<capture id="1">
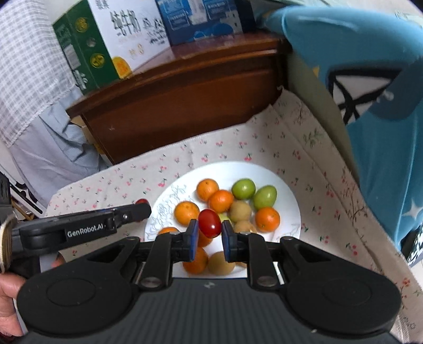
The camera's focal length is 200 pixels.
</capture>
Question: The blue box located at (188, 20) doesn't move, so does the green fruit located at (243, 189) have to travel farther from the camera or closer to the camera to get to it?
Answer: Farther.

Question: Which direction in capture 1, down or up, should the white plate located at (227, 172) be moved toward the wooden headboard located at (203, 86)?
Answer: Up.

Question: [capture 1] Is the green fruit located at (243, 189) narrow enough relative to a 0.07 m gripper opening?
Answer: Yep.

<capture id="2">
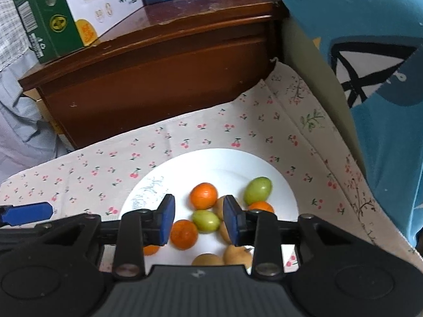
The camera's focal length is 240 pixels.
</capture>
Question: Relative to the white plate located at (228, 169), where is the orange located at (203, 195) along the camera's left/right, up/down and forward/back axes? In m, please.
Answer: Left 0.033 m; down 0.023 m; back 0.047 m.

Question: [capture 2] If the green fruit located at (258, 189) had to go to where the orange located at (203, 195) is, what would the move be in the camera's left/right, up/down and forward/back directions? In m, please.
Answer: Left 0.058 m; down 0.007 m; forward 0.010 m.

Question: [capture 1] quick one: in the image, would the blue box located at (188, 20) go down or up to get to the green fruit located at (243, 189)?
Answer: Down.

